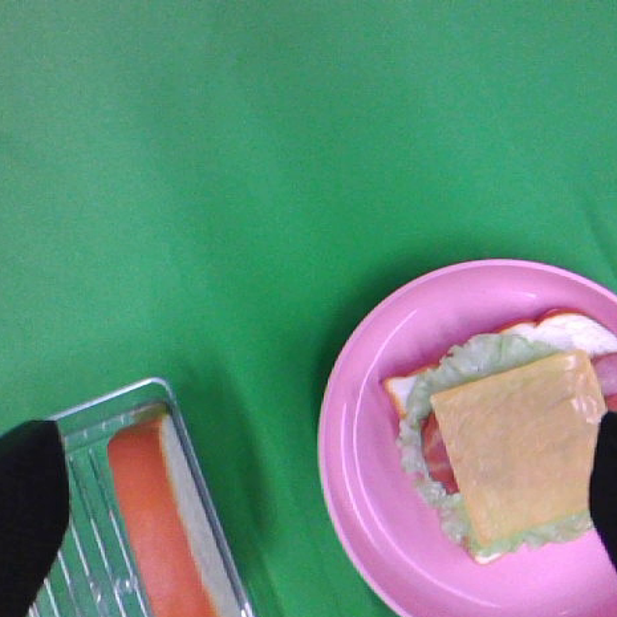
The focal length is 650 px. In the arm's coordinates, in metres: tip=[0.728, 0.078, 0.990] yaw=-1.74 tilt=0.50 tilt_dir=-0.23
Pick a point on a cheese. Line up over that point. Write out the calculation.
Cheese: pixel (519, 427)
Spot straight below the gripper: (304, 406)
Offset right in the image ~ 0.113 m
Offset up in the image ~ -0.008 m
Image right, in the arm's axes = (cos(yaw), sin(yaw)) = (cos(-1.74), sin(-1.74)) = (-0.168, -0.986)
Image up, in the arm's axes = (-sin(yaw), cos(yaw)) = (0.986, -0.168)
Move = offset right * image right + offset up * image up = 0.113 * (-0.168, -0.986) + (-0.008) * (0.986, -0.168) = (-0.027, -0.110) m
Target = tip + move = (0.728, 0.078) + (-0.027, -0.110) = (0.701, -0.032) m
Length of the move = sqrt((-0.027)**2 + (-0.110)**2) = 0.113 m
Lined up before moving (within 0.02 m)? 0.113 >= 0.02, so no
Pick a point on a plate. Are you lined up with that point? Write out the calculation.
Plate: pixel (553, 589)
Spot straight below the gripper: (304, 406)
Offset right in the image ~ 0.136 m
Offset up in the image ~ -0.093 m
Image right, in the arm's axes = (cos(yaw), sin(yaw)) = (cos(-1.74), sin(-1.74)) = (-0.168, -0.986)
Image up, in the arm's axes = (-sin(yaw), cos(yaw)) = (0.986, -0.168)
Move = offset right * image right + offset up * image up = 0.136 * (-0.168, -0.986) + (-0.093) * (0.986, -0.168) = (-0.115, -0.118) m
Target = tip + move = (0.728, 0.078) + (-0.115, -0.118) = (0.613, -0.040) m
Length of the move = sqrt((-0.115)**2 + (-0.118)**2) = 0.165 m
Lined up (within 0.02 m)? 0.165 >= 0.02, so no
